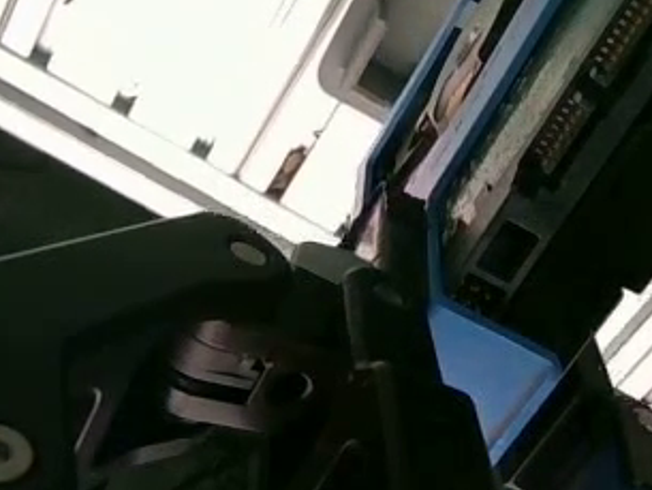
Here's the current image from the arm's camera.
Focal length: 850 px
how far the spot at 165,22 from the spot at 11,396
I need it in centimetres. Somewhere around 33.8 cm.
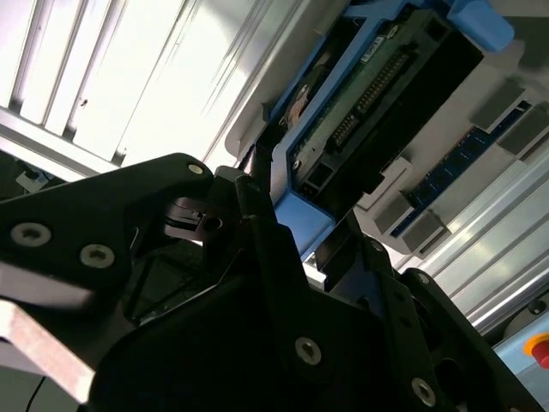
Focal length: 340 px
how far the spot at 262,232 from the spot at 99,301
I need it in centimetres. Somewhere around 4.3 cm.
